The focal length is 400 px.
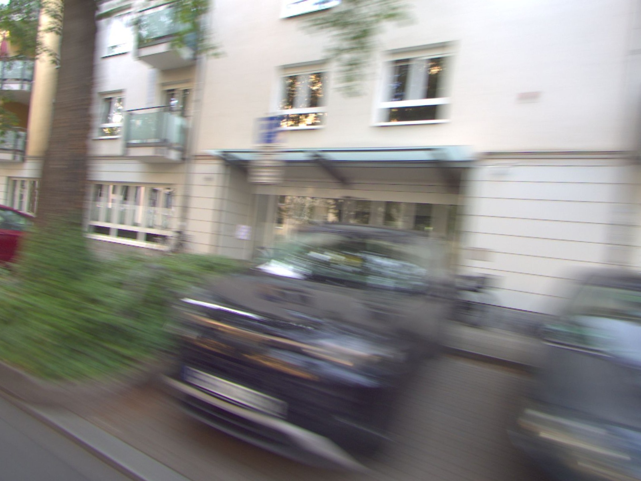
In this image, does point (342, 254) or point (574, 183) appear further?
point (574, 183)

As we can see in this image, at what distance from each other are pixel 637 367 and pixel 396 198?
25.4 feet

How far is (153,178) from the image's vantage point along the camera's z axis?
40.2ft

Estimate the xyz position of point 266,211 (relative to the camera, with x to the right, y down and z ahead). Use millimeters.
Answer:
(-1763, -920, 12808)

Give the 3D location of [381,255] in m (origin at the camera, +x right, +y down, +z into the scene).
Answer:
(0.86, 0.21, 5.64)

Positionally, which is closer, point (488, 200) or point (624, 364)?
point (624, 364)

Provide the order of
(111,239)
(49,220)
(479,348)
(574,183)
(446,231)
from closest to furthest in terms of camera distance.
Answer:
(49,220), (479,348), (574,183), (446,231), (111,239)

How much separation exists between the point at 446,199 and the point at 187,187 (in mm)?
7131

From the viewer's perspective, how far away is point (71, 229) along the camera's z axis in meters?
4.21

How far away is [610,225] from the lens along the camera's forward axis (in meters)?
6.92

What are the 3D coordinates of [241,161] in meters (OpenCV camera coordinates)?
(-2.12, -2.03, 10.54)

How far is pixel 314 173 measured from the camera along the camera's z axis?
10515 mm

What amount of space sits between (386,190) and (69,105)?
744cm

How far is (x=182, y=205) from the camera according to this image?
1161cm

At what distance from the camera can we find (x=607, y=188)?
6.99 meters

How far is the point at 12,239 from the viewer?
783 centimetres

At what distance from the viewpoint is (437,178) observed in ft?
30.4

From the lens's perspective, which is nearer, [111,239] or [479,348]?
[479,348]

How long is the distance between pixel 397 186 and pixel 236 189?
453cm

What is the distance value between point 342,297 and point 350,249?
3.60 feet

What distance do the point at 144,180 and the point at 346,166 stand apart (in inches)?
279

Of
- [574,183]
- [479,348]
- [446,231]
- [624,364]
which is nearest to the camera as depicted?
[624,364]

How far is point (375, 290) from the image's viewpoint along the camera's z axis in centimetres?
330
